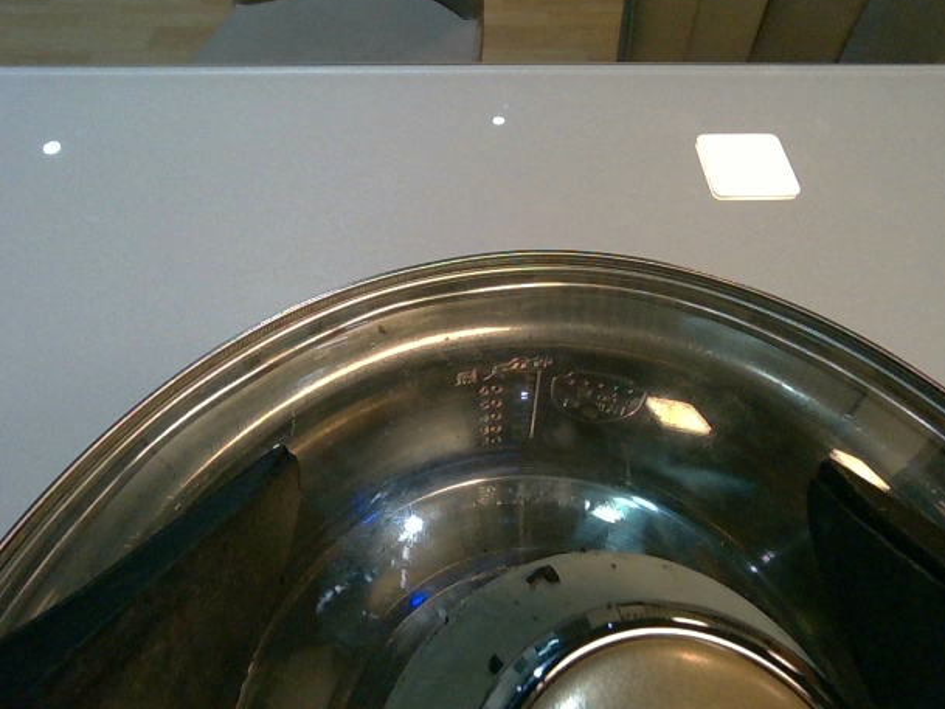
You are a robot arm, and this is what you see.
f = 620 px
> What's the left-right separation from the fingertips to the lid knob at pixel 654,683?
Right: 8 millimetres
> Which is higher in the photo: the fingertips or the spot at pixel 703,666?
The fingertips
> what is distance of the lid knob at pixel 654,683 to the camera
66 millimetres
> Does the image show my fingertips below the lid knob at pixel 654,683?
No
